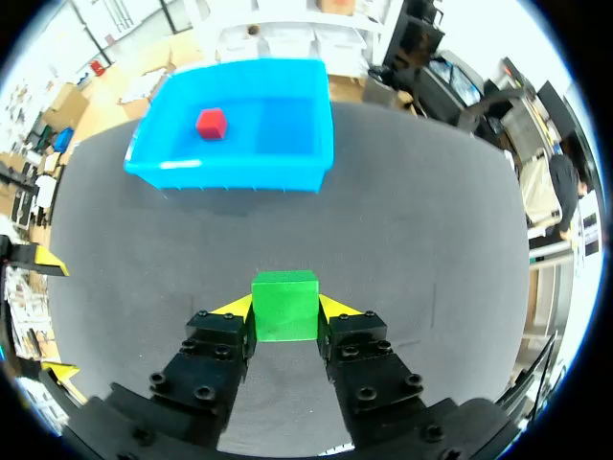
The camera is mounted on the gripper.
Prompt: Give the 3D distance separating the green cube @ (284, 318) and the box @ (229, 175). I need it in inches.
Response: about 6 inches

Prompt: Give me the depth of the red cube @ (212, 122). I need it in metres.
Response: about 0.21 metres

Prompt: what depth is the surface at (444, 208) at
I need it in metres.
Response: about 0.22 metres

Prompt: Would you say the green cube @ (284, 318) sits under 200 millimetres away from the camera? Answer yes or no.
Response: yes

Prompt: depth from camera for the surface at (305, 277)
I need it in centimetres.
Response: about 10 centimetres

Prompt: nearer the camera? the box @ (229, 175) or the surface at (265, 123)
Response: the box @ (229, 175)

